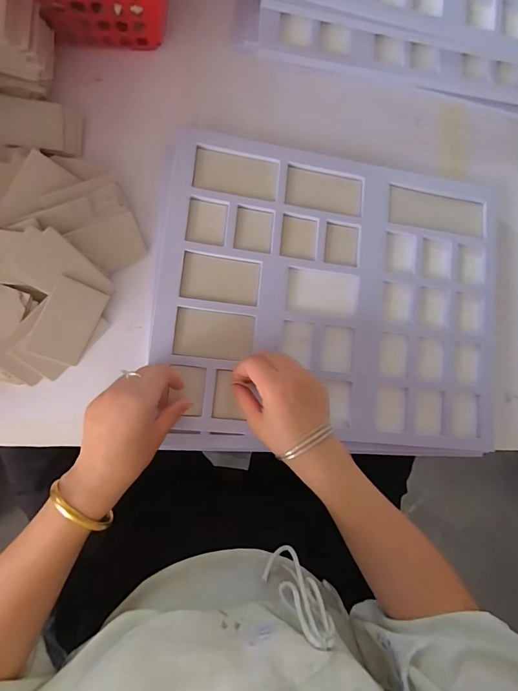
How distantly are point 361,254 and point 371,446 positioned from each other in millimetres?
236

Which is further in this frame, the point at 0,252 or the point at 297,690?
the point at 0,252

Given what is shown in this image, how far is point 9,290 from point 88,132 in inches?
8.45

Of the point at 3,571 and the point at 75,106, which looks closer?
the point at 3,571

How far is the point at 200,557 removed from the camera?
40.0cm

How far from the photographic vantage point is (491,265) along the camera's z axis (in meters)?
0.508

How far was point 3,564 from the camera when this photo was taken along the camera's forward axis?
312mm

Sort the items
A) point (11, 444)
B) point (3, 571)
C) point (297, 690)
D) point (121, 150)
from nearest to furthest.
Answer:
point (297, 690) < point (3, 571) < point (11, 444) < point (121, 150)

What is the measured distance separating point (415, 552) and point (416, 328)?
0.254 metres

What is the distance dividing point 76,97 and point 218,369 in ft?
1.180

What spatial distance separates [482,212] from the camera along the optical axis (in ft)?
1.685

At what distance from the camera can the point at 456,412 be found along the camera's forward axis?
48.2 centimetres

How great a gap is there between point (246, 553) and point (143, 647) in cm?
14.7

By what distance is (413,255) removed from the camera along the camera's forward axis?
491 mm

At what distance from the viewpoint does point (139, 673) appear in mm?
245

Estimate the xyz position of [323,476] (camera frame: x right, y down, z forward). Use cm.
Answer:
(6.0, 12.2, 35.9)

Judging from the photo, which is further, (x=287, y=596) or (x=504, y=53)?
(x=504, y=53)

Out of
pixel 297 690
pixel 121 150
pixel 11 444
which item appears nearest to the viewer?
pixel 297 690

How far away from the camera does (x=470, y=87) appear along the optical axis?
503 millimetres

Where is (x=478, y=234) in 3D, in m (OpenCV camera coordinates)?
(0.292, -0.148, 0.513)

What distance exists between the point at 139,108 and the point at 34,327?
0.301 metres

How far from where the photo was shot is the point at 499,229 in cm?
51.9

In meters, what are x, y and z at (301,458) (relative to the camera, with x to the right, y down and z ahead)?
(0.039, 0.105, 0.358)
